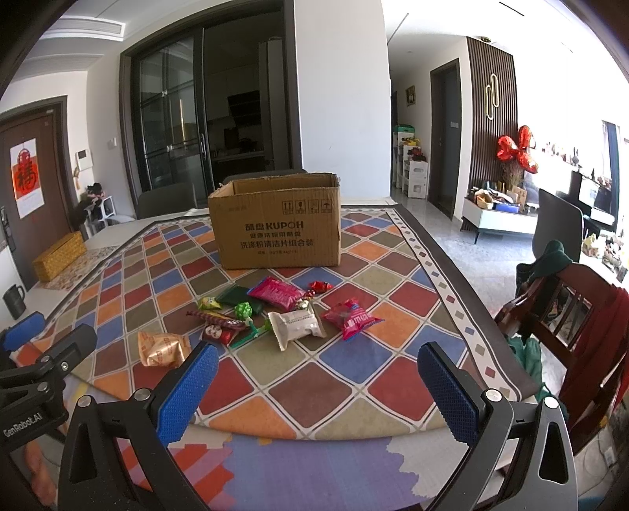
Measured in 3D, the distance from the surface at column 357, row 354 to the surface at column 318, row 90 is 1.56m.
With the surface at column 357, row 354 set to zero depth, the surface at column 318, row 90 sits at 0.95m.
Comparing how far the surface at column 242, row 118 and the surface at column 136, row 186 are from the camera, the farther is the surface at column 242, row 118.
Between the surface at column 433, row 329 and the surface at column 163, row 258, the greater distance from the camera belongs to the surface at column 163, row 258.
The z-distance from the camera to the surface at column 426, row 113 is 2.85m.
